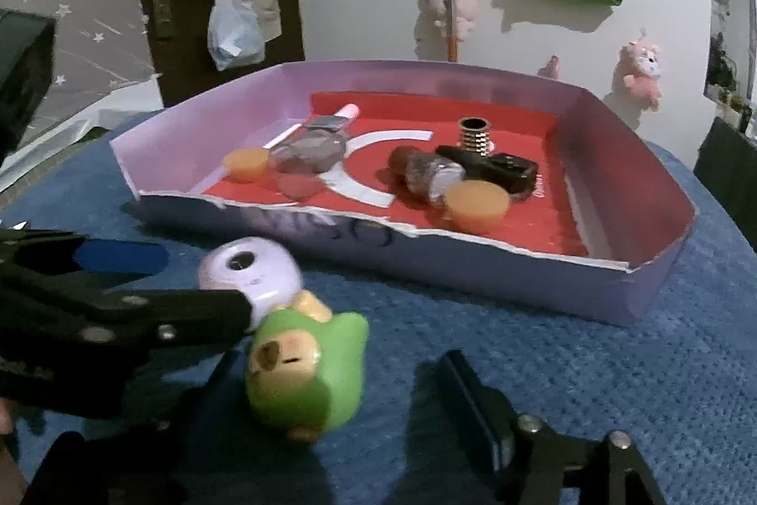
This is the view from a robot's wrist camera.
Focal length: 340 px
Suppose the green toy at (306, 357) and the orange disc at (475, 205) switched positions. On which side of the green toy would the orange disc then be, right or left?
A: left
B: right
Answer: A: left
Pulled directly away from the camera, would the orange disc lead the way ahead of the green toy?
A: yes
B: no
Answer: A: yes
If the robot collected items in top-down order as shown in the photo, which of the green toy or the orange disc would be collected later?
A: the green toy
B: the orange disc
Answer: A: the green toy
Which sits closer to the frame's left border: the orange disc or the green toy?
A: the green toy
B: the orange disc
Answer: A: the green toy
